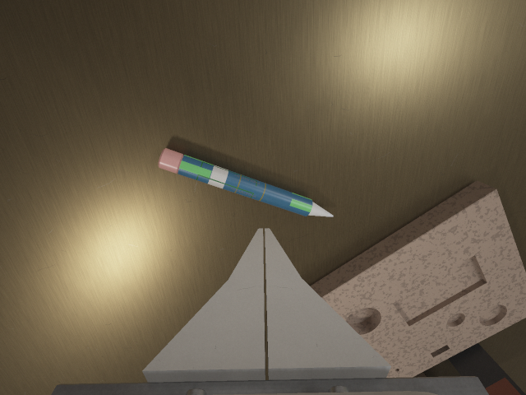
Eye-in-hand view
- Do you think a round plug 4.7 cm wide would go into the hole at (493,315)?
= no
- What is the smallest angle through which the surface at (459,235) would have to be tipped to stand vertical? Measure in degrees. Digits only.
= 90
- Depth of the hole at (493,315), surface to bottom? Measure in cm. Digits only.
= 0.5
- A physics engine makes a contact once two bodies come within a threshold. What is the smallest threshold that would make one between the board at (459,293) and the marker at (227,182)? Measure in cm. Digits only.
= 5.3
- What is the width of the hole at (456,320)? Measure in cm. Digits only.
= 1.8
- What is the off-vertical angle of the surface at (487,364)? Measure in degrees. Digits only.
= 0
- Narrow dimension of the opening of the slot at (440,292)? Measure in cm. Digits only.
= 3.9
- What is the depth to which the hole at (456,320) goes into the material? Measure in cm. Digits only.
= 0.5
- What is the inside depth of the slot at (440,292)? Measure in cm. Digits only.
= 0.5
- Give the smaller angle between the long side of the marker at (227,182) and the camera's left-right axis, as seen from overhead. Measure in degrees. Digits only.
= 23
